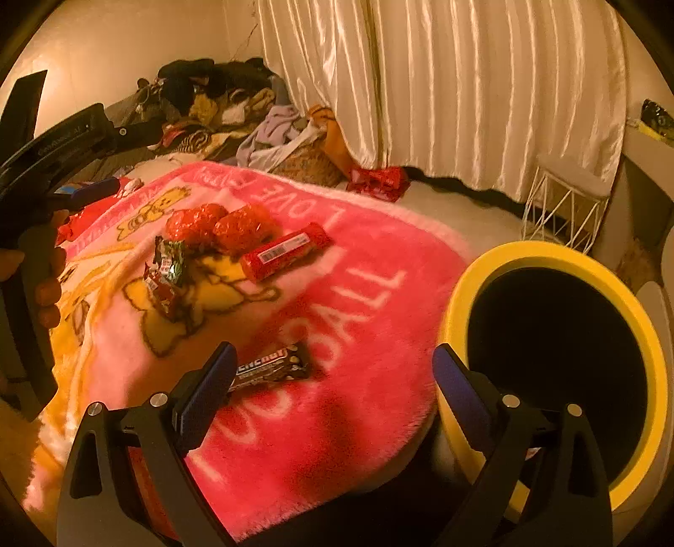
Prompt: What's the distance from my viewpoint to the pink blanket at <358, 337> (metres)?
Response: 0.194

Prompt: Does the gap between the lens and the red tube at <287, 250> exceed 0.1 metres?
Response: yes

Prompt: what depth is the dark candy bar at <270, 366> at
Measure in metres.
Response: 0.166

Prompt: Ranking the surface at <522, 129> and the green-and-red snack packet at <169, 269> by distance from the camera, which comes out farther?
Response: surface at <522, 129>

Prompt: What's the distance to the surface at <415, 288> from the camera position (metres)?
Response: 0.225

Prompt: the camera and the surface at <486, 267> less than 0.3 metres apart?
Response: yes

Prompt: Tell me if the surface at <226, 450> is nearer to the camera than 0.2 metres.
Response: yes

